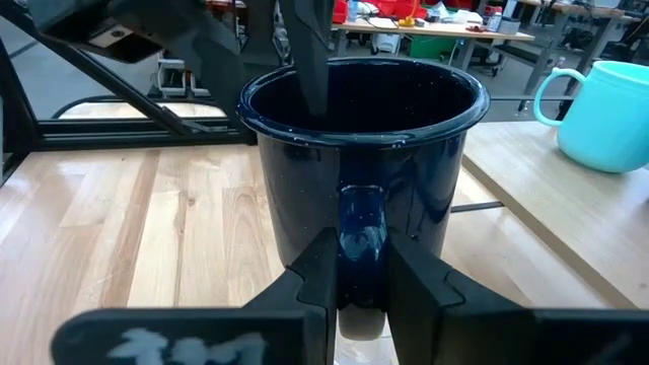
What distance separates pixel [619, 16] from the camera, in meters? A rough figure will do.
2.79 meters
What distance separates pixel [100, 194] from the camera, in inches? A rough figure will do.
17 inches
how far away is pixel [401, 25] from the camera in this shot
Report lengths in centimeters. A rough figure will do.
219 centimeters
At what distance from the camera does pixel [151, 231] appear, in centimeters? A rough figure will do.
39 centimeters
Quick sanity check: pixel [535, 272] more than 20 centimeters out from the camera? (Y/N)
Y
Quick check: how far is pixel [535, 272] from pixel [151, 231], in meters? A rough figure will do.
0.48 meters
